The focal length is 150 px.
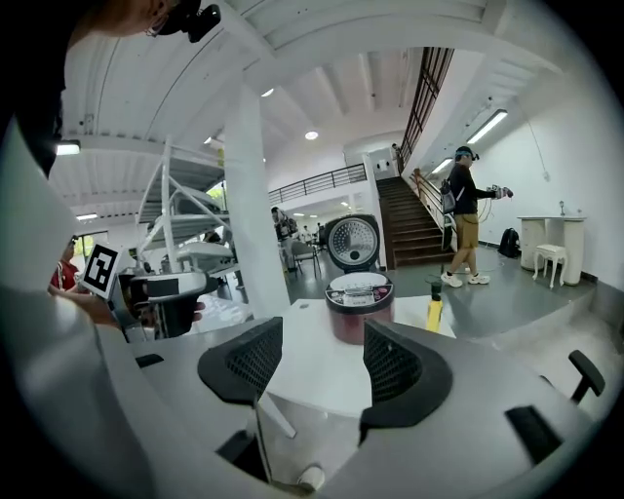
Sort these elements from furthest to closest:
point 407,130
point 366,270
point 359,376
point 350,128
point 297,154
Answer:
point 297,154 → point 350,128 → point 407,130 → point 366,270 → point 359,376

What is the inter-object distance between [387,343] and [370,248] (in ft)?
2.148

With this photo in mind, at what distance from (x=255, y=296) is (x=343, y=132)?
661.7 cm

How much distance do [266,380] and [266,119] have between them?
21.021 ft

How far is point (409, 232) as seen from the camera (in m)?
2.962

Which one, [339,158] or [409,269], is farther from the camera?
[339,158]

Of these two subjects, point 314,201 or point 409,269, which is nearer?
point 409,269

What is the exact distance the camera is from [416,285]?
1830 millimetres

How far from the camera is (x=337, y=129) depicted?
4982mm

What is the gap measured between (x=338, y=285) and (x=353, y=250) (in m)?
0.196

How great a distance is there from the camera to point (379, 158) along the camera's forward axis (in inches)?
203.78

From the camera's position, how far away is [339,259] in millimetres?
723

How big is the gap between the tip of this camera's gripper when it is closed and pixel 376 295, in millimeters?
358

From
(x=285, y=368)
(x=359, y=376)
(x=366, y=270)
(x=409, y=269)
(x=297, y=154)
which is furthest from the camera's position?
(x=297, y=154)

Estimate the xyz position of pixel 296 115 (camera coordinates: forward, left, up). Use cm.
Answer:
(418.8, 79.2, 478.1)

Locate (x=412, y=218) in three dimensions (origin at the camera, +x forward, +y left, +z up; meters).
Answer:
(3.254, -2.332, 0.733)

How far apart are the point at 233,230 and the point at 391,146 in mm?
6542

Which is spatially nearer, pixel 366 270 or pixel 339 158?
pixel 366 270

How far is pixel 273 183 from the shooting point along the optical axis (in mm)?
6563

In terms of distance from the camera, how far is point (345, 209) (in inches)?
233.21

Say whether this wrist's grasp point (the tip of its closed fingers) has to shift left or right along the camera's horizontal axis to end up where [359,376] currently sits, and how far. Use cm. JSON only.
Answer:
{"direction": "right", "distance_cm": 12.3}

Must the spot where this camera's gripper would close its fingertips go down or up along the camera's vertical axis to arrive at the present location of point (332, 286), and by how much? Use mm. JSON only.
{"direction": "down", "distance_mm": 103}

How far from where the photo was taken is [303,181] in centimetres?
614.7

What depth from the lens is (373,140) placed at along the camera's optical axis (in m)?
4.959

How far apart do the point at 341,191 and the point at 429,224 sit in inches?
148.12

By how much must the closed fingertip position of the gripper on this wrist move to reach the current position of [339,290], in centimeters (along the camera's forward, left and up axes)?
(35.5, -7.5, -8.5)

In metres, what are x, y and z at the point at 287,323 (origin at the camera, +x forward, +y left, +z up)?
(0.682, 0.159, -0.376)
